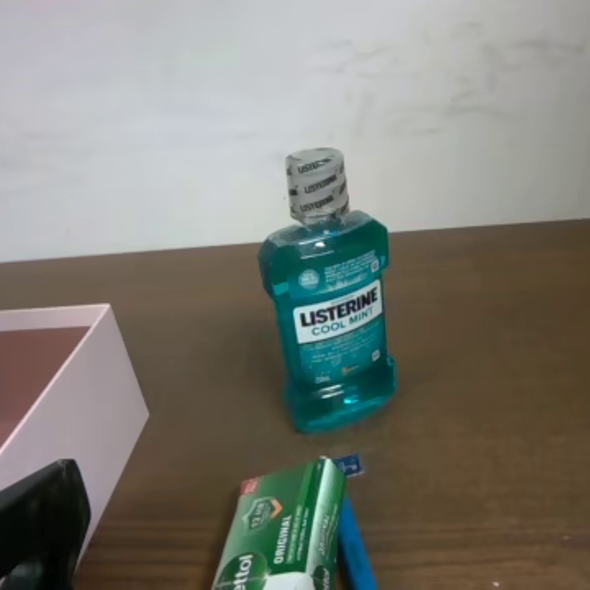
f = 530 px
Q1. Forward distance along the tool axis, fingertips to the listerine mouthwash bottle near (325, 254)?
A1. 20.0cm

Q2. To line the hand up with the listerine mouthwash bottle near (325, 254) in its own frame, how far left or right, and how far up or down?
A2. 1.0cm to the left, 3.0cm down

